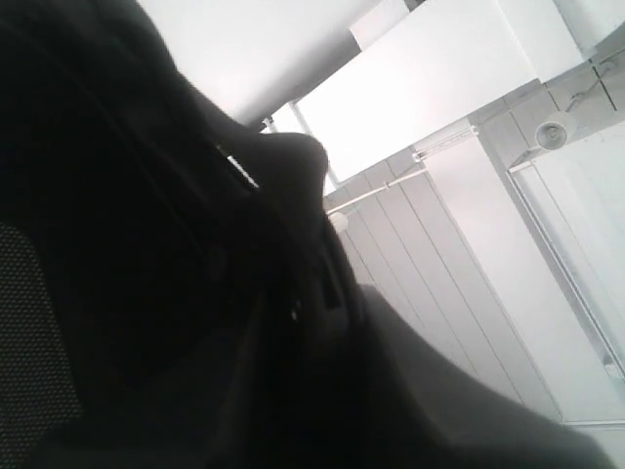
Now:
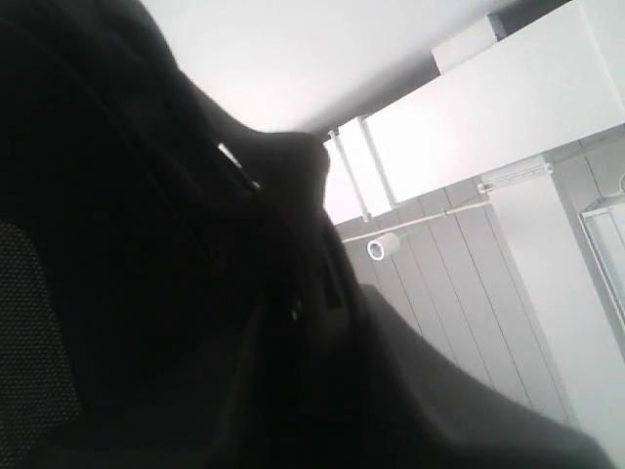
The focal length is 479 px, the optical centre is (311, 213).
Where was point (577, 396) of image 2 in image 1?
[528, 340]
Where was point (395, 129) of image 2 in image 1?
[327, 109]
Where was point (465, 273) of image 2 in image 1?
[416, 239]
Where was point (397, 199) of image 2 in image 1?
[339, 179]
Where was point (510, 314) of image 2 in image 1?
[462, 271]
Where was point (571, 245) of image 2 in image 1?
[504, 200]
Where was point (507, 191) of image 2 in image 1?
[440, 157]
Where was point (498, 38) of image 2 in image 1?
[410, 9]
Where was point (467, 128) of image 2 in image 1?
[394, 100]
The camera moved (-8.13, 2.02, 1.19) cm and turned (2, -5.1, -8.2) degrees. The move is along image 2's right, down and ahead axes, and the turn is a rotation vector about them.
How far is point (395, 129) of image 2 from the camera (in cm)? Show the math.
In image 1: (327, 109)
Lens distortion: small
Corrected for the turn = (327, 109) rotated by (-2, 5.1, 8.2) degrees = (383, 132)
Shift in x = 383 - 395 = -12 px
Pixels from centre = 383 - 311 = 72 px
Depth = (focal length × move right - pixels from centre × move ahead) / shift = (479 × (-8.13) - 72 × 1.19) / (-12) = (-3894.27 - 85.68) / (-12) = -3979.95 / (-12) = 331.7 cm
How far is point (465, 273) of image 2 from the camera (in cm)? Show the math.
In image 1: (416, 239)
Lens distortion: small
Corrected for the turn = (416, 239) rotated by (-2, 5.1, 8.2) degrees = (456, 275)
Shift in x = 456 - 465 = -9 px, too small to triangulate
Estimated depth ≈ 464.8 cm
